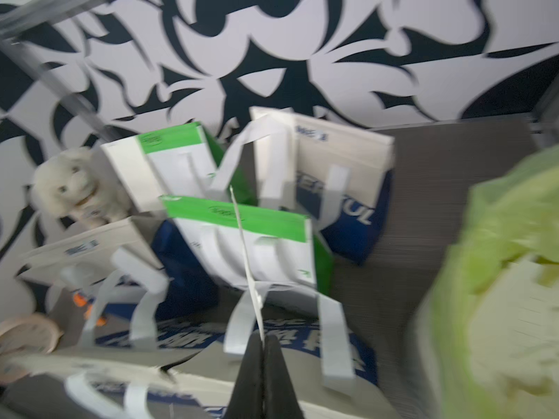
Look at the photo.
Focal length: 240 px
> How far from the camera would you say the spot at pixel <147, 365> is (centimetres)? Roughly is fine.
Somewhere near 21 cm.
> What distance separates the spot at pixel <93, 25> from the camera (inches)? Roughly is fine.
It's roughly 21 in from the lens.
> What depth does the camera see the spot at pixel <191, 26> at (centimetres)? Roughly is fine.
It's about 49 cm away.
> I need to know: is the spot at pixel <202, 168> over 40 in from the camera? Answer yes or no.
No
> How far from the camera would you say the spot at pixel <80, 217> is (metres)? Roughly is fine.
Close to 0.59 m.
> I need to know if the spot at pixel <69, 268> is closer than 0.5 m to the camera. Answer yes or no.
Yes
